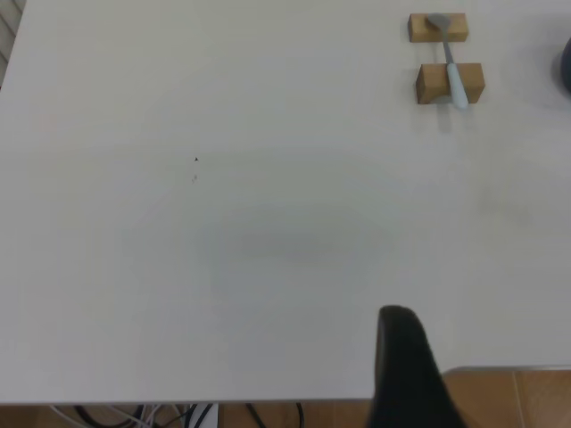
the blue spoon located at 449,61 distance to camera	58.8 centimetres.
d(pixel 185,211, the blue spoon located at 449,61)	32.1 centimetres.
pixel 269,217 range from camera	52.2 centimetres.
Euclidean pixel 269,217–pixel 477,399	82.1 centimetres.
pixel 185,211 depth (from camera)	52.5 centimetres.
